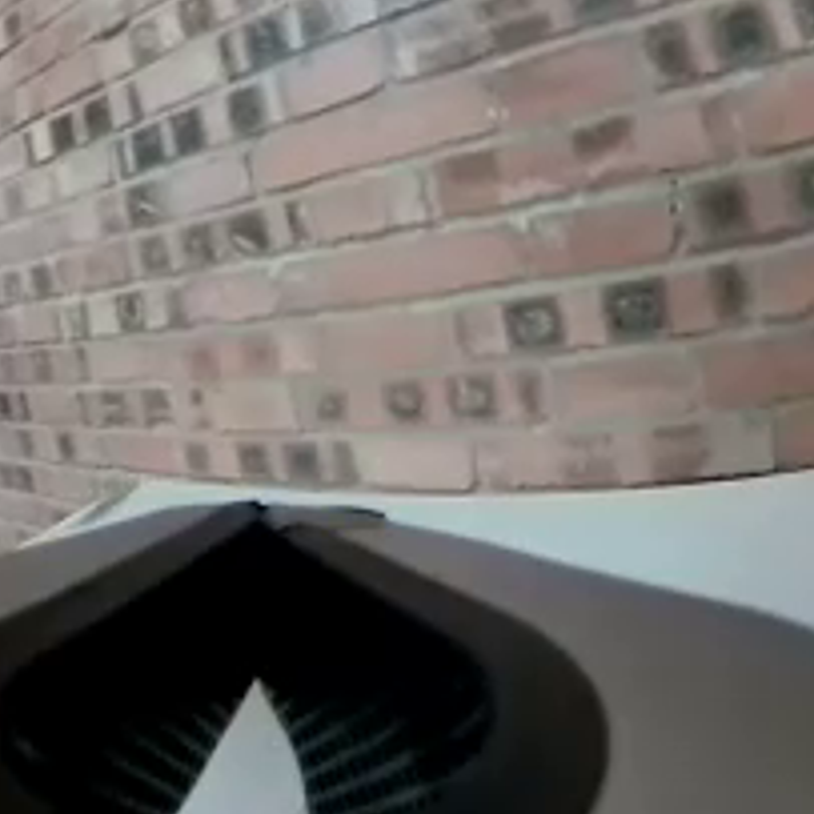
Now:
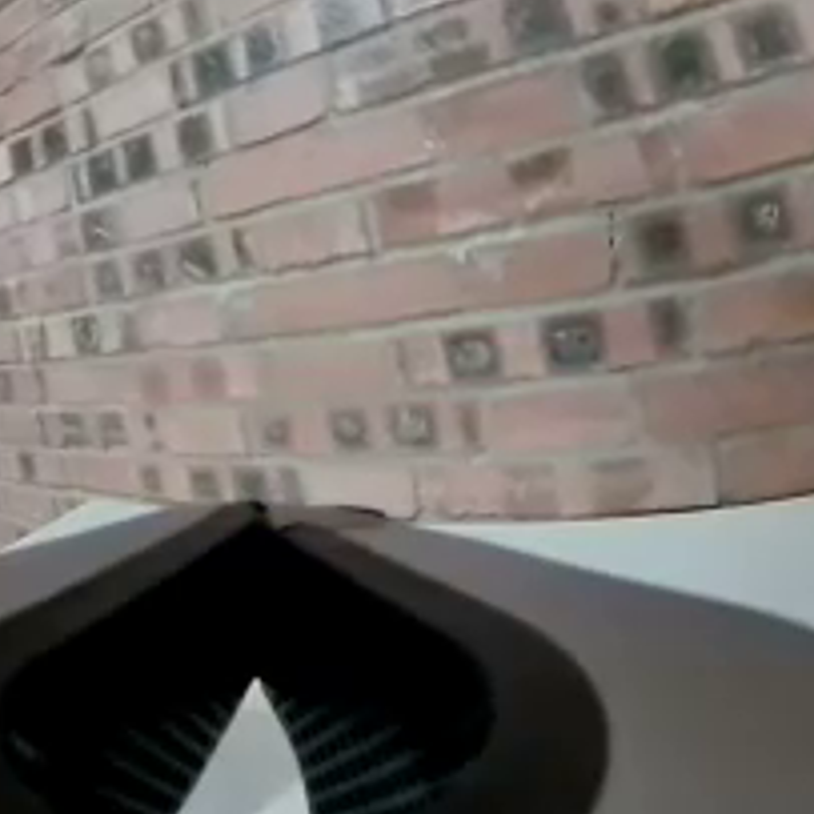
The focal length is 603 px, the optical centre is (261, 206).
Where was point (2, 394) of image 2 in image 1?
[39, 374]
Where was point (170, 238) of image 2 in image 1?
[219, 212]
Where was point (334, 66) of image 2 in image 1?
[392, 35]
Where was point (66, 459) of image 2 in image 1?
[107, 438]
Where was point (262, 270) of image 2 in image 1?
[317, 243]
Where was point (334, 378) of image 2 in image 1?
[391, 351]
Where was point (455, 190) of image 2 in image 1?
[516, 159]
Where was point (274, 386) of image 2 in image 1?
[328, 360]
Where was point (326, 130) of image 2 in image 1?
[384, 100]
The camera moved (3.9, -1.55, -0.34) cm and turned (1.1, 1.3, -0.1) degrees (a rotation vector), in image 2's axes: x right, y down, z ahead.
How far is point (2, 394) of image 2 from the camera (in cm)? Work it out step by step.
Same point in image 1: (39, 374)
Lens distortion: too large to triangulate
Depth by eye ≈ 83.0 cm
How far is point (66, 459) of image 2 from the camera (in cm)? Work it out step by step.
Same point in image 1: (107, 438)
Lens distortion: too large to triangulate
Depth by eye ≈ 76.0 cm
